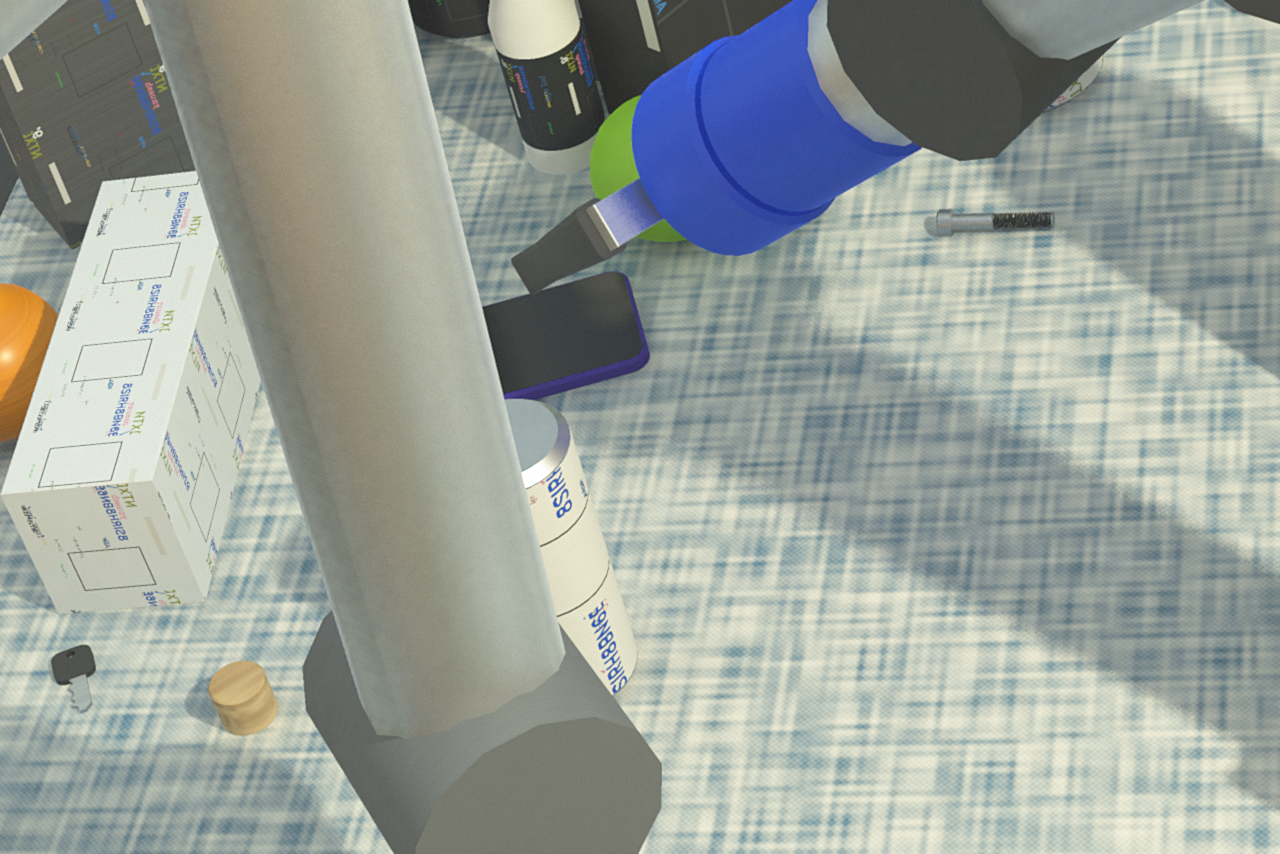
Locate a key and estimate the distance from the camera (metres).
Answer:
(75,673), 1.331 metres

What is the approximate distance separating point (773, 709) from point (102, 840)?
0.280m

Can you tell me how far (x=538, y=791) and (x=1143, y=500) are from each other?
404mm

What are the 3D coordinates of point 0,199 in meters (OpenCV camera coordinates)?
(-0.631, -0.224, 3.041)

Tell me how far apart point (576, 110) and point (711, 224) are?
306 millimetres

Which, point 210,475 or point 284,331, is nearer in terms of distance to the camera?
point 284,331

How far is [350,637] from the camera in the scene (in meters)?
0.948

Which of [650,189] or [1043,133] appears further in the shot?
[1043,133]

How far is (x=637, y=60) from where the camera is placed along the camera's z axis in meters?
1.496

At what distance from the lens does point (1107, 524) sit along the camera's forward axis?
1273 millimetres

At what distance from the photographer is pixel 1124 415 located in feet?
4.321

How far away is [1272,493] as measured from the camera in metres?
1.266

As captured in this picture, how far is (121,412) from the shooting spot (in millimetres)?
1335

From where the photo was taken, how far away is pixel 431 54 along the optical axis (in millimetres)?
1618

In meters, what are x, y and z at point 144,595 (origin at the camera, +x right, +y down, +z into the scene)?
(-0.217, 0.074, 1.350)

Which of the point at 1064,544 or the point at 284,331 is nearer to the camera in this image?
the point at 284,331

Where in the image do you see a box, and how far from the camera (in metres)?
(136, 408), 1.335 metres

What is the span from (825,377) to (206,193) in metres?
0.566

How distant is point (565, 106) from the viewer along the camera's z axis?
1493 mm
